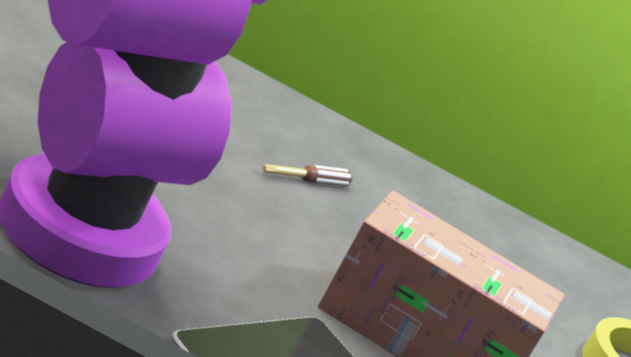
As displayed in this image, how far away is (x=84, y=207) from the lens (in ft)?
4.08

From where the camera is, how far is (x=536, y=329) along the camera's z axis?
1307mm

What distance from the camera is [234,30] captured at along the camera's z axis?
1.17 metres

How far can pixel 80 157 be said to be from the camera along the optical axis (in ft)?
3.94

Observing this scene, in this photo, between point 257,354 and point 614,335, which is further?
point 614,335

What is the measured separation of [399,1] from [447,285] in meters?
0.60

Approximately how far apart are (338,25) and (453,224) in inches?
14.49

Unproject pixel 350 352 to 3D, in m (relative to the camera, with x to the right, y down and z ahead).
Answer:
(0.026, 0.129, 1.314)

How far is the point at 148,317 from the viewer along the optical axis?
4.103ft

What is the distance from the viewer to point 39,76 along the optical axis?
1.48 metres

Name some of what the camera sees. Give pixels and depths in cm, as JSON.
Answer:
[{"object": "screwdriver", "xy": [314, 174], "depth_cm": 152.4}]

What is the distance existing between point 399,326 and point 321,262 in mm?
109

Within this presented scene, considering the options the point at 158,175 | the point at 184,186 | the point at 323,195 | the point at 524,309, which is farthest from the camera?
the point at 323,195

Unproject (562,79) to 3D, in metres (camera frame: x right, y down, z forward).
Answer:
(0.259, -0.104, 1.845)

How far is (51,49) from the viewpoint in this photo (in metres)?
1.53

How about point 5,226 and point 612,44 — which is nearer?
point 5,226

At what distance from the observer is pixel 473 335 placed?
132.5 cm

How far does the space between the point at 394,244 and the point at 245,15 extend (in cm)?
24.5
